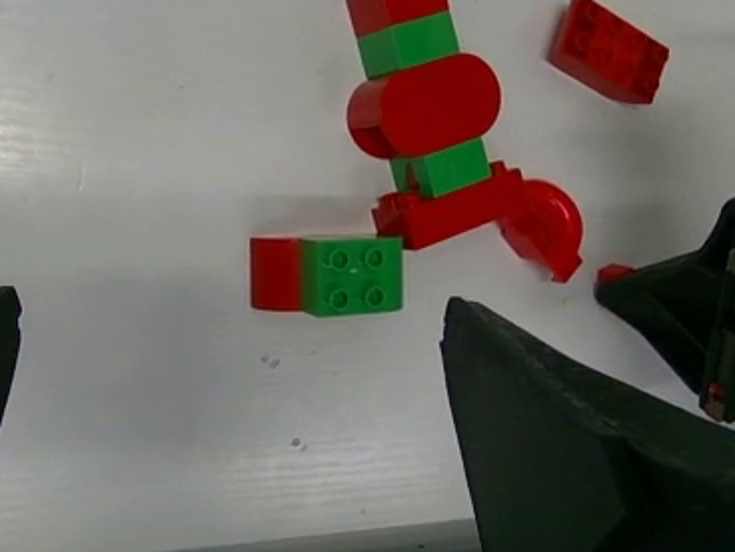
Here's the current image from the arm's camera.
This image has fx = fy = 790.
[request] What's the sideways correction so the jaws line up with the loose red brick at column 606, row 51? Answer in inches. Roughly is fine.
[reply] right by 7
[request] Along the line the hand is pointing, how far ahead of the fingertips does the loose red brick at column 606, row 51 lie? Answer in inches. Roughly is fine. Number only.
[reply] 9
